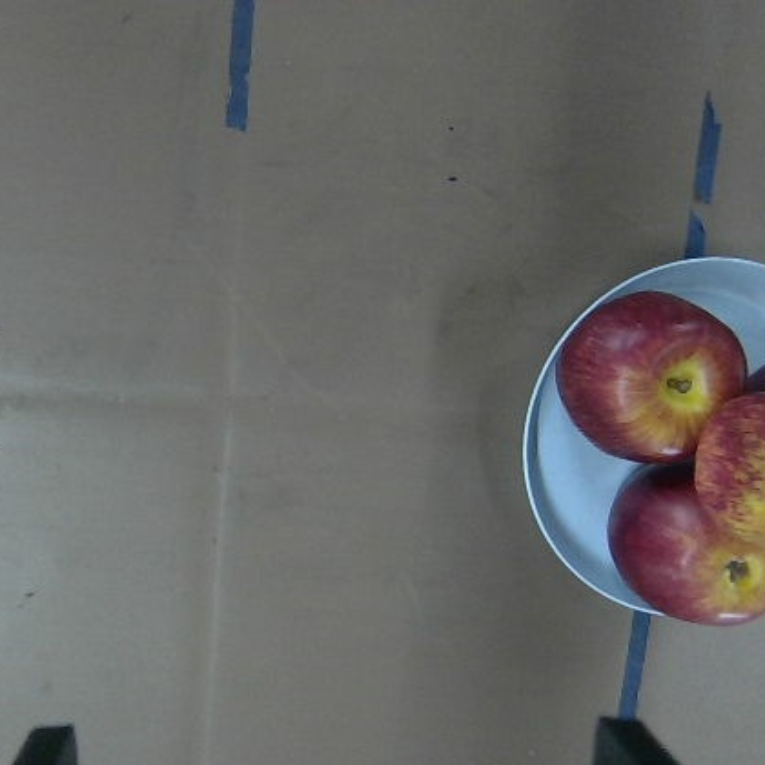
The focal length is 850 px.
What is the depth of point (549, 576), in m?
0.453
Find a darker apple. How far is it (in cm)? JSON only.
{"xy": [651, 363], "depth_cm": 36.4}
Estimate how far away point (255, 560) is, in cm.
44.4
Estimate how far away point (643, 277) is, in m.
0.409
